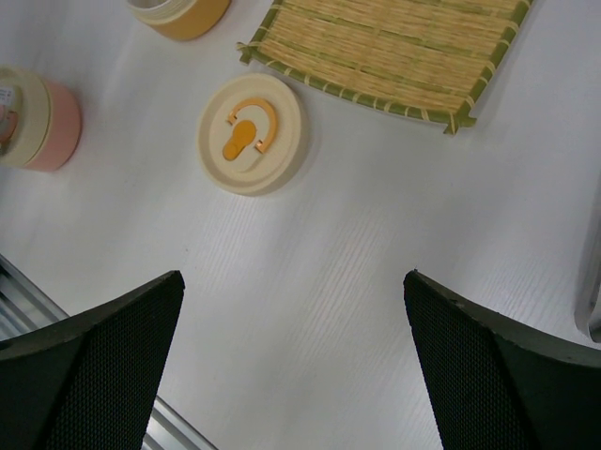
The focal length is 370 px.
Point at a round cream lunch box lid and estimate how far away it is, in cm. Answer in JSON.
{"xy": [25, 142], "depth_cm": 40.4}
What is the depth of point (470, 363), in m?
0.093
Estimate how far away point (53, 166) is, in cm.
45.5
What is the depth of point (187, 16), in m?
0.354
